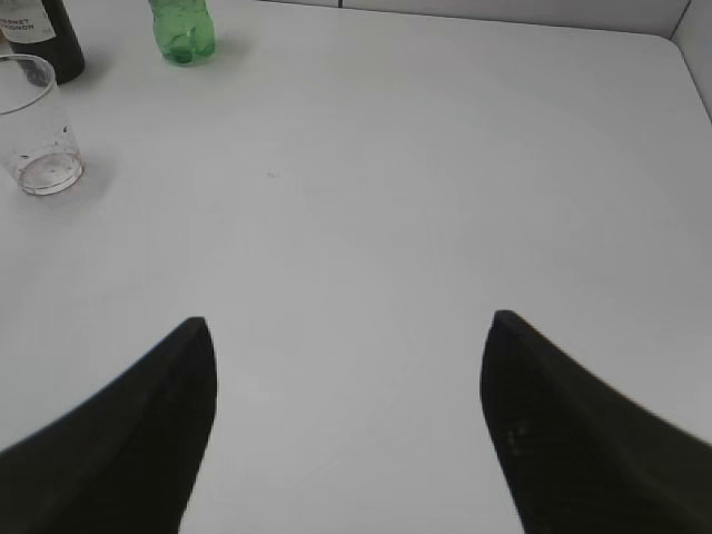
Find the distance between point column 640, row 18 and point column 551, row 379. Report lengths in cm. Roughly 66.3 cm in a straight line.
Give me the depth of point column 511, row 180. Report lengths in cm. Depth: 46.8 cm.
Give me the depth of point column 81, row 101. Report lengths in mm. 521 mm or so.
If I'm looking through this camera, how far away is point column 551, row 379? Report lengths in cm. Depth: 9.1 cm.
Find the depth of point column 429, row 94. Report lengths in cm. Estimated at 54.4 cm.
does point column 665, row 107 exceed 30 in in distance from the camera no
